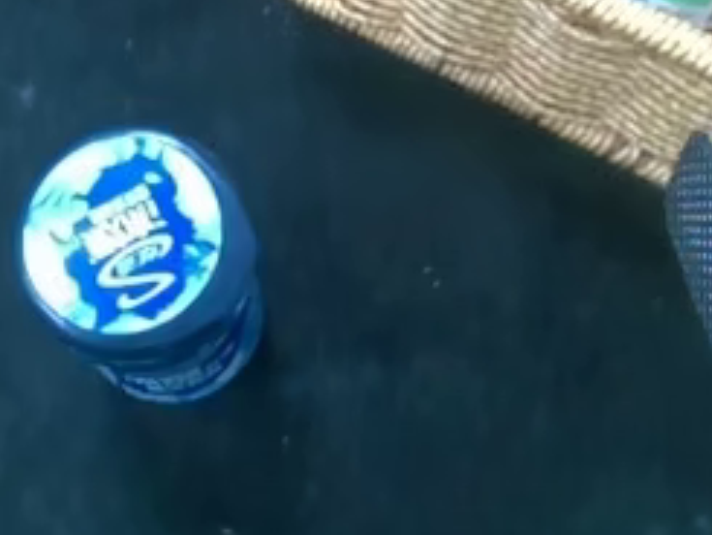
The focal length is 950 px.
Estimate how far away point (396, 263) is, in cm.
26.6
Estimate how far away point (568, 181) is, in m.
0.27
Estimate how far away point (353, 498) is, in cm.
24.6
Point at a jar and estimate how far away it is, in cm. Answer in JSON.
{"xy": [140, 263], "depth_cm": 18.8}
